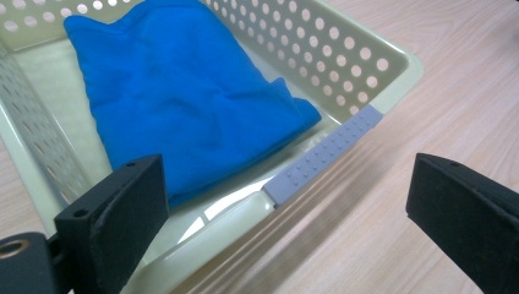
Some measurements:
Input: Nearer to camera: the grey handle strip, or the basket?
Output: The grey handle strip
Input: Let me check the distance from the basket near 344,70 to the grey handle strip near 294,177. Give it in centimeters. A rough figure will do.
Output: About 14cm
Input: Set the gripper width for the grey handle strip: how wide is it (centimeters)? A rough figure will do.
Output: About 1cm
